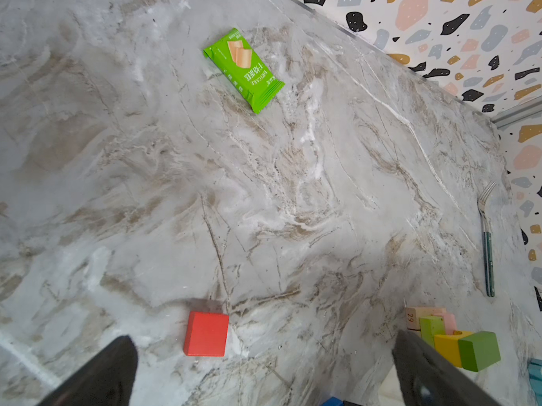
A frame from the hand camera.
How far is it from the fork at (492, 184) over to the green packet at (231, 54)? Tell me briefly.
~64.8 centimetres

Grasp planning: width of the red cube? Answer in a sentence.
I'd put it at 3.3 centimetres.

